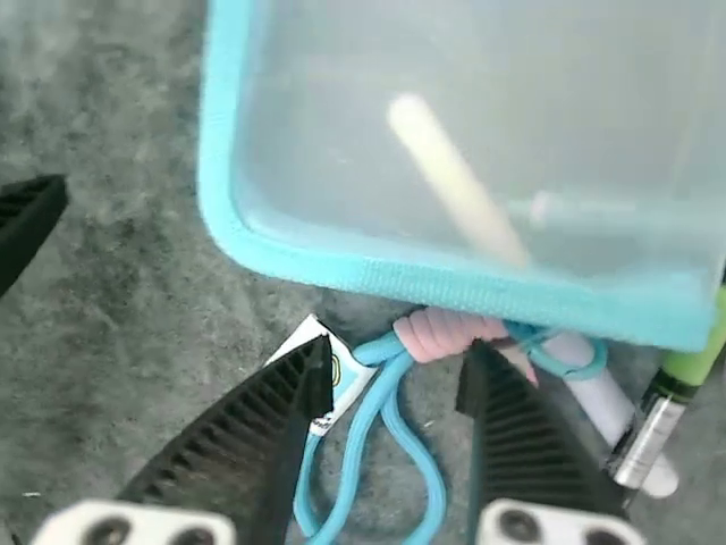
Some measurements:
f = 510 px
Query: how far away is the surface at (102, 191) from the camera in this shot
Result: I'd say 15.9 centimeters.
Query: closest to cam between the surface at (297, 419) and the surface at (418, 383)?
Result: The surface at (297, 419), it seems.
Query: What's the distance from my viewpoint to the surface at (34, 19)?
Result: Looks like 15.0 centimeters.
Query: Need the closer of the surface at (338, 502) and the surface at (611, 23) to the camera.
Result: The surface at (611, 23), it seems.
